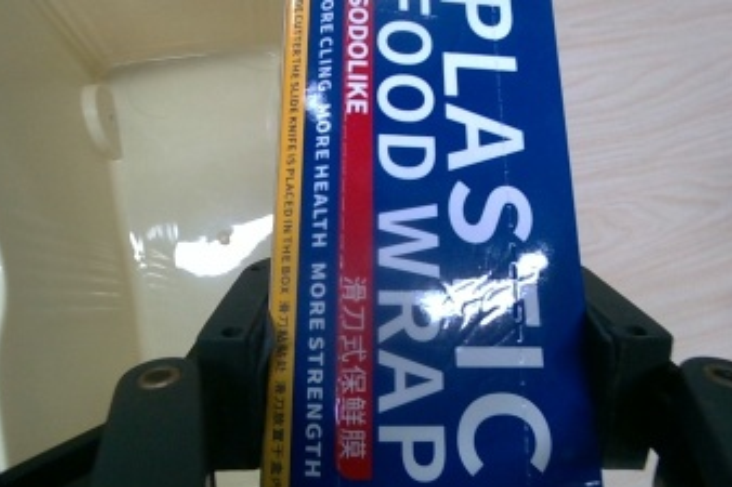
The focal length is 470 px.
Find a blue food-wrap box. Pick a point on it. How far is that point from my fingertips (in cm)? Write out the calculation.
Where the fingertips would meet: pixel (404, 291), depth ≈ 11.4 cm
Blue food-wrap box: pixel (429, 425), depth ≈ 7.6 cm
Ahead = object depth − fingertip depth = 7.6 − 11.4 = -3.8 cm
Right of the fingertips ≈ 0.1 cm
Down from the fingertips ≈ 1.9 cm
Straight-line distance = √(ahead² + right² + down²) = √((-3.8)² + 0.1² + 1.9²) = 4.2 cm
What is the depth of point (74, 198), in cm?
27.8
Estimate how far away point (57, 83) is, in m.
0.28
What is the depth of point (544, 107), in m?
0.09
